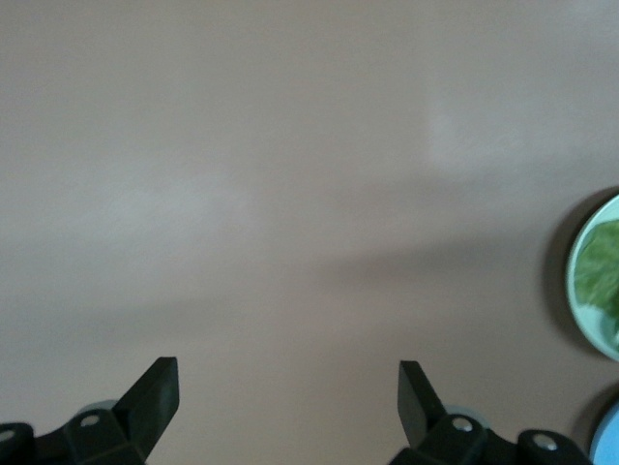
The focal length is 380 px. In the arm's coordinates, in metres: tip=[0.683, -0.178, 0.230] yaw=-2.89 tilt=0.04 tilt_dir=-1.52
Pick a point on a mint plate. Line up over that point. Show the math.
Mint plate: at (580, 291)
Spot straight below the gripper: (301, 284)
Offset right in the picture ~ 0.293 m
Offset up in the picture ~ -0.013 m
Picture right, in the arm's axes = (cos(yaw), sin(yaw)) = (cos(-2.89), sin(-2.89)) = (-0.969, -0.249)
Picture up, in the arm's axes = (-sin(yaw), cos(yaw)) = (0.249, -0.969)
Move = offset right * picture right + offset up * picture up = 0.293 * (-0.969, -0.249) + (-0.013) * (0.249, -0.969) = (-0.287, -0.060) m
Target = tip + move = (0.683, -0.178) + (-0.287, -0.060) = (0.396, -0.238) m
Length of the move = sqrt((-0.287)**2 + (-0.060)**2) = 0.293 m
Lined up to begin with (within 0.02 m)? 0.293 >= 0.02, so no
